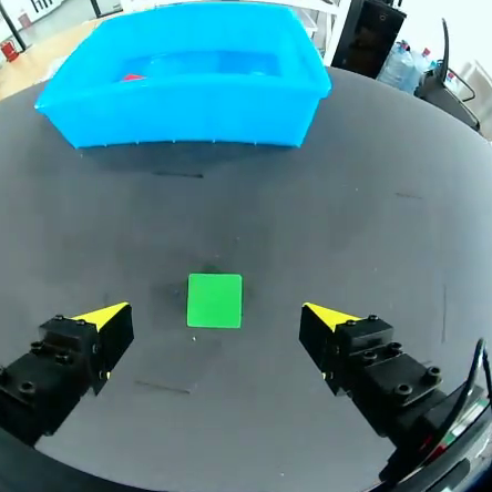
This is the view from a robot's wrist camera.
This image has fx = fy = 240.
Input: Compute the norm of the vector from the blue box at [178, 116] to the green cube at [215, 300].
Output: ~12.9 cm
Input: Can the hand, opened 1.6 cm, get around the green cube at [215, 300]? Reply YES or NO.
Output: NO
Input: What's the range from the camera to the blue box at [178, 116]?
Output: ~15.7 cm
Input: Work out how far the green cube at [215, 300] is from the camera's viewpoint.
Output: ~11.9 cm
